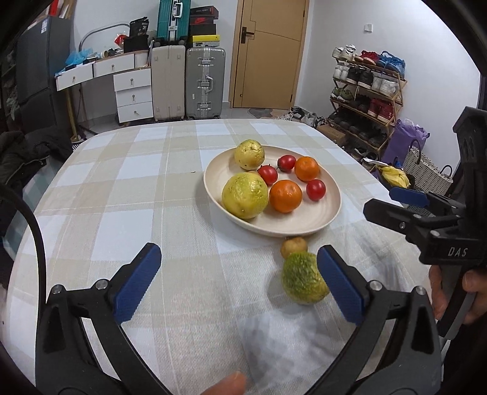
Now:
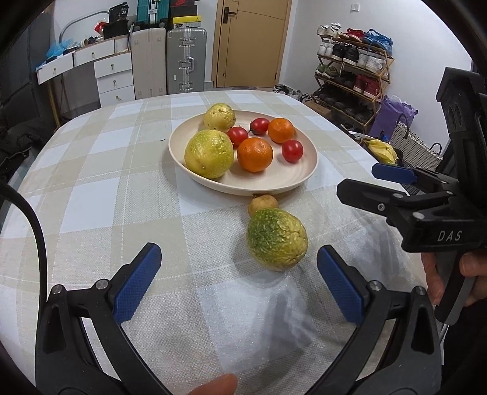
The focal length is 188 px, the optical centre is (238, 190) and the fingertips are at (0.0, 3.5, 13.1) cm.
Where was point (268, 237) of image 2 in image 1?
[303, 279]
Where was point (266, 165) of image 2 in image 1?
[295, 207]
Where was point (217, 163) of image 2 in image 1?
[255, 206]
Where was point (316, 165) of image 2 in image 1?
[340, 206]
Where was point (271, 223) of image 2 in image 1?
[306, 267]
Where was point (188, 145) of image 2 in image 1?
[226, 187]
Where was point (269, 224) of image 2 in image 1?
[304, 269]
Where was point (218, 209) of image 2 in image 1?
[253, 248]
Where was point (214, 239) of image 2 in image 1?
[251, 276]
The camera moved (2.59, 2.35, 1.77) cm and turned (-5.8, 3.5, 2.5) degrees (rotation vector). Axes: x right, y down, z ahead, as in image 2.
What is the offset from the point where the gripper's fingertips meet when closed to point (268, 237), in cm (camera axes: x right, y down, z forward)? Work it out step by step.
In image 1: (303, 279)
Lens distortion: too large to triangulate
Estimated depth: about 12.3 cm
Right of the camera = (x - centre x) * depth / focal length = (268 - 238) * 12.3 / 188 = 2.0 cm
Down from the camera = (y - centre y) * depth / focal length = (237 - 190) * 12.3 / 188 = 3.1 cm
Offset = (right, down, depth) - fingertips = (2.0, 3.1, 12.3) - (0.0, 3.5, 13.1) = (2.0, -0.4, -0.8) cm
Would closing now pinch that exact spot? maybe
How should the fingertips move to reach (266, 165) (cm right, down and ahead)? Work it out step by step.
In image 1: (295, 207)
Lens distortion: small
Without the rotation = (295, 207) rotated by (5.8, -3.5, -2.5) degrees = (283, 186)
Parallax in y = 186 - 165 = 21 px
Pixels from centre = 186 - 190 = -4 px
Depth = (focal length * move down - pixels from centre * move ahead) / parallax = (188 * 2.35 - (-4) * 1.77) / 21 = (441.8 - (-7.08)) / 21 = 448.88 / 21 = 21.4 cm
Right of the camera = (x - centre x) * depth / focal length = (266 - 238) * 21.4 / 188 = 3.2 cm
Down from the camera = (y - centre y) * depth / focal length = (165 - 190) * 21.4 / 188 = -2.8 cm
Offset = (right, down, depth) - fingertips = (3.2, -2.8, 21.4) - (0.0, 3.5, 13.1) = (3.2, -6.3, 8.3) cm
Would closing now pinch that exact spot? no
